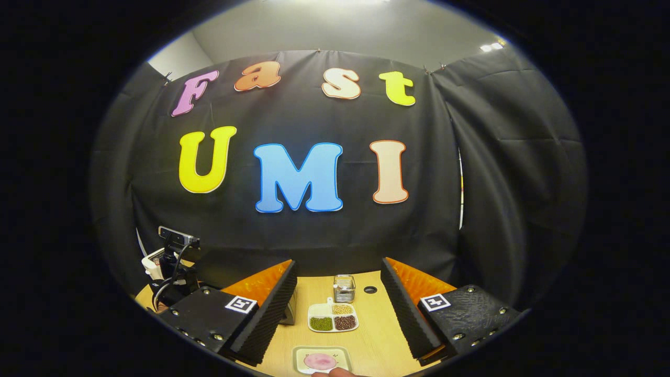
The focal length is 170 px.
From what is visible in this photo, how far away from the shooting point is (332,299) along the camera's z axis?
48.5 centimetres

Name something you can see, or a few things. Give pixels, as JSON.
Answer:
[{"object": "small glass jar", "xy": [344, 288]}]

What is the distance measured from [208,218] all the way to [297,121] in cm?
55.6

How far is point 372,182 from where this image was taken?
2.026ft

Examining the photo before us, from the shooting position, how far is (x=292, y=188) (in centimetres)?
56.8

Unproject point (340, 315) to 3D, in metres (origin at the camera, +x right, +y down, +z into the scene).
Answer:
(0.014, 0.449, 0.395)

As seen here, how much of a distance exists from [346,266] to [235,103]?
0.911 metres

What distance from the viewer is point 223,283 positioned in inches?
21.39

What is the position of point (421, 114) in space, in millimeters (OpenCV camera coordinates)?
(399, -411, 634)

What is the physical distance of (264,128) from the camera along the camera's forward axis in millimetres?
539

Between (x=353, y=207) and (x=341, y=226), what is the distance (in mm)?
94

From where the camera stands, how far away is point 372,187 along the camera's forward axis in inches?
24.37

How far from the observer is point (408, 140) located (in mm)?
631

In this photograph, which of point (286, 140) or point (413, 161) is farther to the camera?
point (413, 161)

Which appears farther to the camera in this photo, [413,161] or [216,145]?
[413,161]

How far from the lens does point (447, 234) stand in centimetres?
65.2

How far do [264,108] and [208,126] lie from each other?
0.862ft
